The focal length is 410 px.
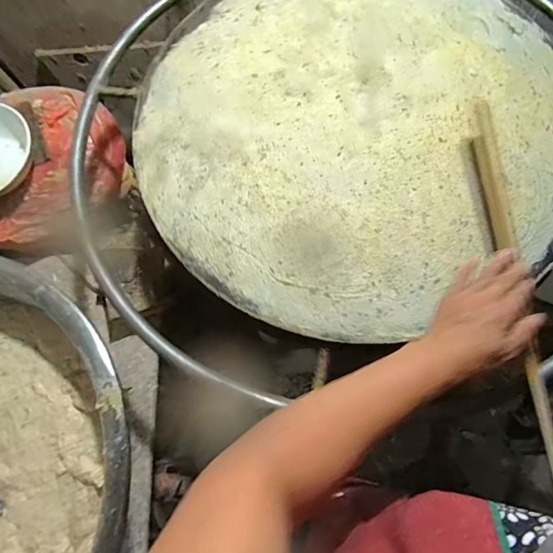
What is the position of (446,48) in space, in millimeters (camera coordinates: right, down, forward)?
(262, -350, 569)

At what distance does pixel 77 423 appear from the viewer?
2.068ft

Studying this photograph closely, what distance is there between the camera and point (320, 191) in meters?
0.53

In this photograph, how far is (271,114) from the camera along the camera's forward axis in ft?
1.86

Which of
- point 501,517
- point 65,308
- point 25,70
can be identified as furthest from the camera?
point 25,70

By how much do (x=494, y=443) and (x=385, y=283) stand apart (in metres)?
0.96

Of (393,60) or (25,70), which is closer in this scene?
(393,60)

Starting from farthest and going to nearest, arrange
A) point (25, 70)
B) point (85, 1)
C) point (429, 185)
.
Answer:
point (25, 70), point (85, 1), point (429, 185)

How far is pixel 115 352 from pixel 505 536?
64.9 cm

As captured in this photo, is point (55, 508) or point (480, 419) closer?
point (55, 508)

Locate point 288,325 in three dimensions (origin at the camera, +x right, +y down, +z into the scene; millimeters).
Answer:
(18, 56, 491)

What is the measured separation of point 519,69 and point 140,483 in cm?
84.9

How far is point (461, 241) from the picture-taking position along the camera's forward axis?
487 millimetres

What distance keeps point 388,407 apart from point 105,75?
0.65 m

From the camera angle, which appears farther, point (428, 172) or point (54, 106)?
point (54, 106)

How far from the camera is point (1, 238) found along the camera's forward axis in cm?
74.0

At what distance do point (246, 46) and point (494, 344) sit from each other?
546 mm

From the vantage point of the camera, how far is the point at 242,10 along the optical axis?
24.97 inches

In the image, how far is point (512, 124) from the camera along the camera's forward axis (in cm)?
52.6

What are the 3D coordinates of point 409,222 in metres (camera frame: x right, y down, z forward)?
(0.174, -0.072, 0.502)

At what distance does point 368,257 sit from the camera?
19.62 inches

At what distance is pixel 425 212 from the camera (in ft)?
1.65

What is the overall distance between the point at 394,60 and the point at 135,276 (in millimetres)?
538
